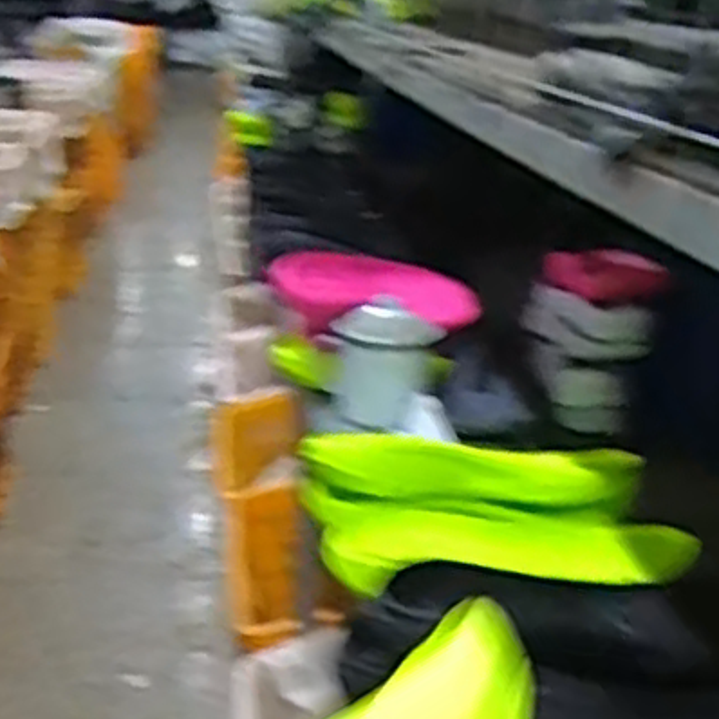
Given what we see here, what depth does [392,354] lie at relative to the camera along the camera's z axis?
117.3 cm

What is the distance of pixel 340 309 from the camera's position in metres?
1.21

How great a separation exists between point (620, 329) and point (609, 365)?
41 mm

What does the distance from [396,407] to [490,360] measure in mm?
182

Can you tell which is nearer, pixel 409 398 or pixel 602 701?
pixel 602 701

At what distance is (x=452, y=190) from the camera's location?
2031 millimetres

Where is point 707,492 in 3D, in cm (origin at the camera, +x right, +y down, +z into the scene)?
(34.0, 13.0, 106.8)

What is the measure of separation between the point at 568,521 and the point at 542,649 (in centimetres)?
22.9

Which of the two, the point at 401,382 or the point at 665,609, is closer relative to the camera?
the point at 665,609

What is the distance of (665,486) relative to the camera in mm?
1092

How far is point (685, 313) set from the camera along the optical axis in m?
1.12

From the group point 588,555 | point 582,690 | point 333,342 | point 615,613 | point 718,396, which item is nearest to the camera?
point 582,690

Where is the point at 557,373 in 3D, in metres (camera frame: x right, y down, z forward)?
(0.206, 0.014, 1.145)

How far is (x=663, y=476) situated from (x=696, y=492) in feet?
0.12

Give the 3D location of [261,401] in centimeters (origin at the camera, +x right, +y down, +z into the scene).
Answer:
(-21.8, 9.5, 245.8)

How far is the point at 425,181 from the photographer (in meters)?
2.05

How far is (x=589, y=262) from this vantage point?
1195 mm

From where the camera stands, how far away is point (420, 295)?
128.7cm

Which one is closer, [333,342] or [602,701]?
[602,701]

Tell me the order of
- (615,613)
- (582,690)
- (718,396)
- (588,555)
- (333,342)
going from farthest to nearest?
1. (333,342)
2. (718,396)
3. (588,555)
4. (615,613)
5. (582,690)

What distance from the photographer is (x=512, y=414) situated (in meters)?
1.14

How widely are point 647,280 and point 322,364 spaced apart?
0.37m
